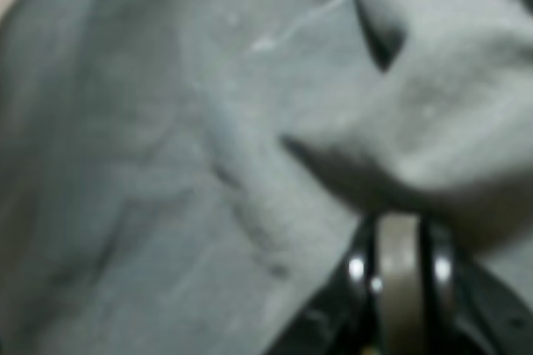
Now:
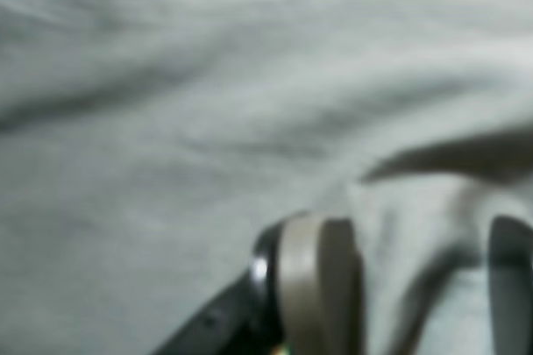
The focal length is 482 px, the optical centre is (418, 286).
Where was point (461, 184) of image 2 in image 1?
out of view
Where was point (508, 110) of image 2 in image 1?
out of view
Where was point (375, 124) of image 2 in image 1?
out of view
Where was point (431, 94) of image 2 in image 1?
out of view
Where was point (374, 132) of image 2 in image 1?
out of view
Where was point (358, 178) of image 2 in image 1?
out of view
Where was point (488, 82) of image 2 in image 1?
out of view
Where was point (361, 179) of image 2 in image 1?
out of view
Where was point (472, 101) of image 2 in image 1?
out of view
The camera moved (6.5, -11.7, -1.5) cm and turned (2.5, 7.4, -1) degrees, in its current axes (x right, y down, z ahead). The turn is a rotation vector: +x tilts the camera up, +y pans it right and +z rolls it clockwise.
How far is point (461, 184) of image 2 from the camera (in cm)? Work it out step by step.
Same point in image 1: out of view, so can't triangulate
Depth ≈ 12.2 cm
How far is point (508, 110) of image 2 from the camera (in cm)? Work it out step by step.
Same point in image 1: out of view, so can't triangulate
Depth ≈ 12.1 cm
